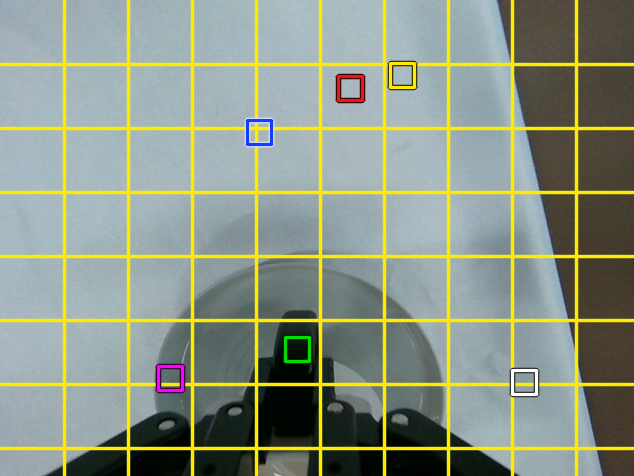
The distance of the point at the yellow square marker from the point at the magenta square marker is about 22.1 cm.
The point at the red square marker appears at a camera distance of 21.9 cm.
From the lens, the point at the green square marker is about 14.3 cm away.
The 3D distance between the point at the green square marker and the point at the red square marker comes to 15.1 cm.
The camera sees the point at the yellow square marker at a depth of 21.6 cm.
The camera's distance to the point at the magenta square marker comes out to 22.4 cm.
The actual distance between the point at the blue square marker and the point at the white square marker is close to 22.9 cm.
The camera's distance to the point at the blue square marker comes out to 22.7 cm.
